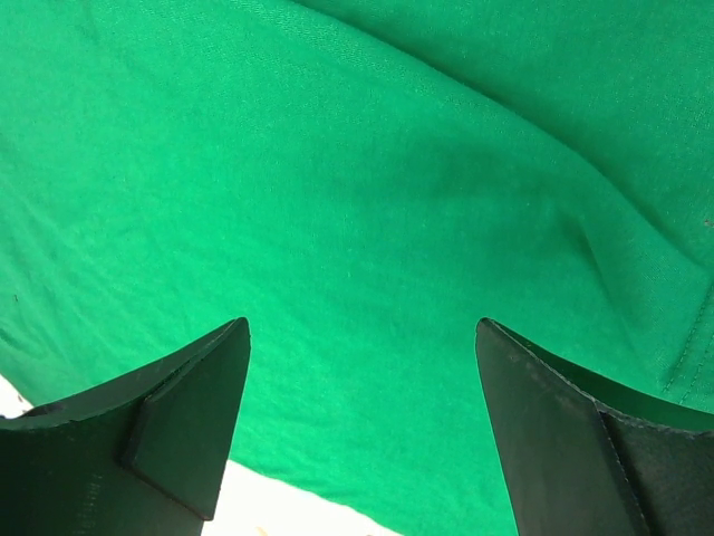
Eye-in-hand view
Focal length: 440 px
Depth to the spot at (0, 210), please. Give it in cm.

The picture puts the spot at (0, 210) at a depth of 30.4 cm.

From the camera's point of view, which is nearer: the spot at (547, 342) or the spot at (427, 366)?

Comparing how far the spot at (547, 342) and the spot at (427, 366) are from the camera, the nearer is the spot at (547, 342).

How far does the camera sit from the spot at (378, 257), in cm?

The depth of the spot at (378, 257) is 20.4 cm.

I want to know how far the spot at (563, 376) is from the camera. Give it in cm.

Relative to the camera, the spot at (563, 376) sits at a depth of 9.3 cm.

